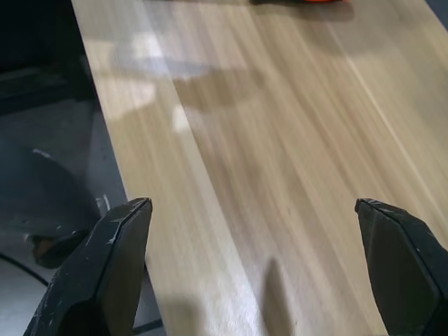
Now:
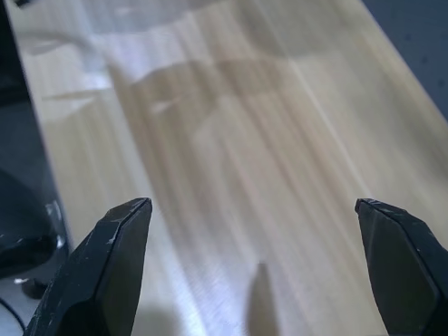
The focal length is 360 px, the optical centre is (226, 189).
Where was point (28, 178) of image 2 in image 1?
[74, 173]
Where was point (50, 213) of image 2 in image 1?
[99, 206]
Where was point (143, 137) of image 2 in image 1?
[203, 135]
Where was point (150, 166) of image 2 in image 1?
[210, 163]
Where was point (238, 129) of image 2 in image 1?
[296, 127]
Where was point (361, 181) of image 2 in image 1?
[421, 181]
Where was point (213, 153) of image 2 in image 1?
[272, 151]
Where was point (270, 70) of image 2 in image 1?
[327, 68]
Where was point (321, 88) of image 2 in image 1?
[379, 86]
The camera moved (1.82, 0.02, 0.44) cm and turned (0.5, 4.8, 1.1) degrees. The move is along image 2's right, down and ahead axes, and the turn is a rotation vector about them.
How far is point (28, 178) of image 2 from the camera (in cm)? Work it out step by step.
Match in image 1: (74, 173)
Lens distortion: small
With the camera's turn undone = (74, 173) rotated by (-0.5, -4.8, -1.1) degrees = (37, 179)
Disparity in x = 37 − 28 = 9 px, too small to triangulate
Depth ≈ 82.1 cm
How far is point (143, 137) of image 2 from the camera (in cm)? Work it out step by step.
Match in image 1: (203, 135)
Lens distortion: small
With the camera's turn undone = (203, 135) rotated by (-0.5, -4.8, -1.1) degrees = (172, 138)
Disparity in x = 172 − 143 = 29 px
Pixels from centre = 172 − 226 = -54 px
Depth = (focal length × move right − pixels from centre × move ahead) / disparity = (360 × 1.82 − (-54) × 0.44) / 29 = (655.2 − (-23.76)) / 29 = 678.96 / 29 = 23.4 cm
